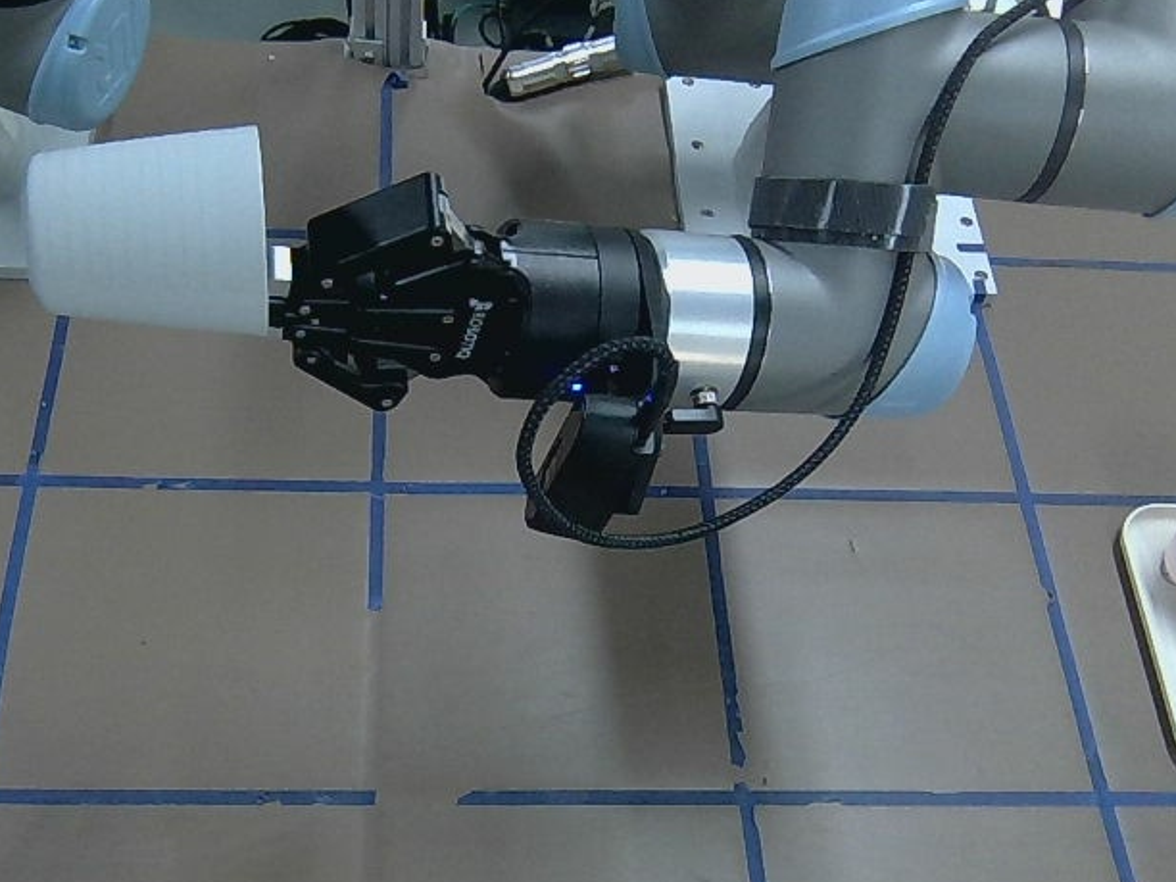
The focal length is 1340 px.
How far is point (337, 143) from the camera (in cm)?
114.4
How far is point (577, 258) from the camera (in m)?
0.537
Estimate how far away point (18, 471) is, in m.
0.959
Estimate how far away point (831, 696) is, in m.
0.902
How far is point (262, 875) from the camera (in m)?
0.823
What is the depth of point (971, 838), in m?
0.859
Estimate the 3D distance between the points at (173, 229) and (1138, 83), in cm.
38.9
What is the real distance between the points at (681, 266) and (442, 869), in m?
0.428
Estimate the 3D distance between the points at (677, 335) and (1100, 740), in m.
0.522
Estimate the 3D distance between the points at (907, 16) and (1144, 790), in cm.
56.3
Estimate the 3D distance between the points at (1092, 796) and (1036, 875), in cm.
7.0
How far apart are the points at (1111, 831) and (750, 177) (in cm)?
58.5
